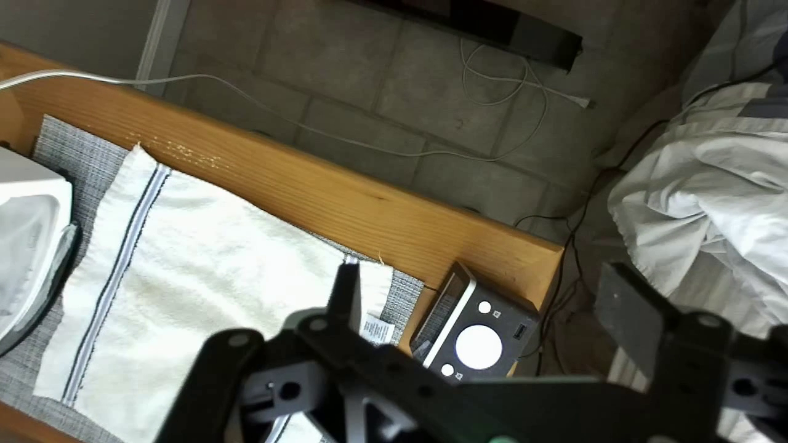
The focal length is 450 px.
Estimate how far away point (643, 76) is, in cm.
101.8
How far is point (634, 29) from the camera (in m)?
1.013
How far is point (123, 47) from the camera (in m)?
1.008
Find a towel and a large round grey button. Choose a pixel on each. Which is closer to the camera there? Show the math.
Towel: pixel (198, 266), depth ~ 48.2 cm
Large round grey button: pixel (477, 346), depth ~ 39.4 cm
Compare the depths: 39.4 < 48.2
Closer: large round grey button
